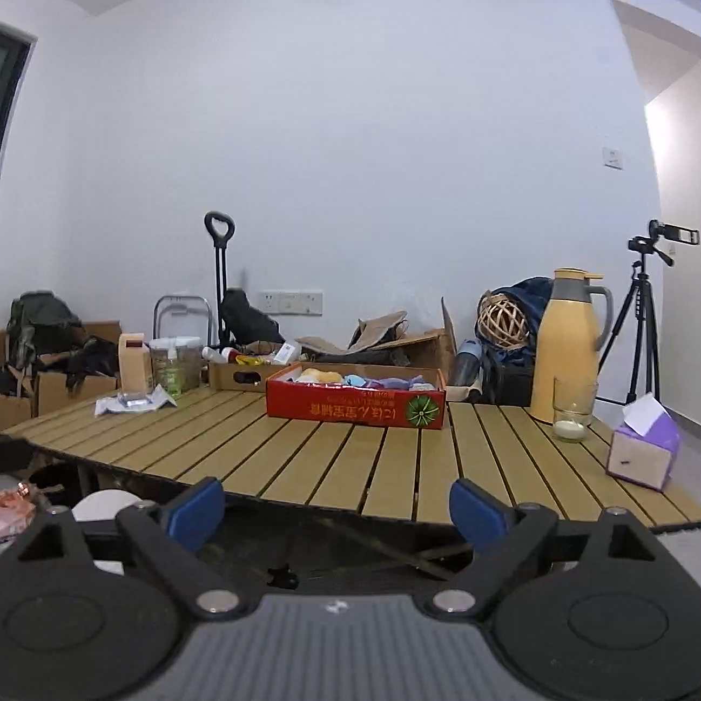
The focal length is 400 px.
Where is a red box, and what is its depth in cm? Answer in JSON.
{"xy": [287, 399], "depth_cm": 73.1}
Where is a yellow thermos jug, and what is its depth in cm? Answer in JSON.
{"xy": [569, 338], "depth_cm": 66.0}
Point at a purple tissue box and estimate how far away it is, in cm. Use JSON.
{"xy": [638, 458], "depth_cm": 42.5}
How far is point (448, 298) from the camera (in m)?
1.364
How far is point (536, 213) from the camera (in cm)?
123.2
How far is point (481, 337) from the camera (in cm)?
126.0
